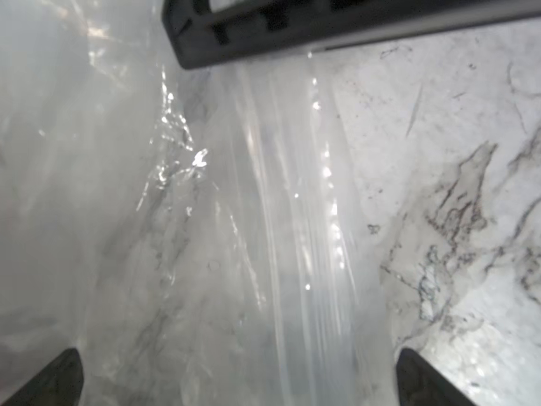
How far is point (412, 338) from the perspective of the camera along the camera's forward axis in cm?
12.1

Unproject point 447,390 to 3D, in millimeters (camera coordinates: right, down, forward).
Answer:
(41, 42, 84)

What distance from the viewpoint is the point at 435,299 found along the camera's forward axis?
0.12m

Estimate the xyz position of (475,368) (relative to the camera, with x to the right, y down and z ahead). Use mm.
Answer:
(68, 52, 120)

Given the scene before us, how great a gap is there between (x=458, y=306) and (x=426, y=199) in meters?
0.04

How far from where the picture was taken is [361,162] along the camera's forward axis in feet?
0.42

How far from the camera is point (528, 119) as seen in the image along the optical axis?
130 millimetres

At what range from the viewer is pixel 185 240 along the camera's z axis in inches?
5.03

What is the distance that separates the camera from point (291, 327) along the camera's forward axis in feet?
0.40

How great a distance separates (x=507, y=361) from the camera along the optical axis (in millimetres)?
120

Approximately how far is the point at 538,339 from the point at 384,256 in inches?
2.08

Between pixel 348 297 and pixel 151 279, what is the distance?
78 millimetres

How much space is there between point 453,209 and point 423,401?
66 millimetres

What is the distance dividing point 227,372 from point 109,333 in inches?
2.01

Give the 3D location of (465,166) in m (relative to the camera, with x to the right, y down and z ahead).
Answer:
(0.072, -0.013, 0.128)

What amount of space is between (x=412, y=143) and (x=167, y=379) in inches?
5.07

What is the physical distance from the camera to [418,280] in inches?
4.86

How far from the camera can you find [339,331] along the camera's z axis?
0.12 meters
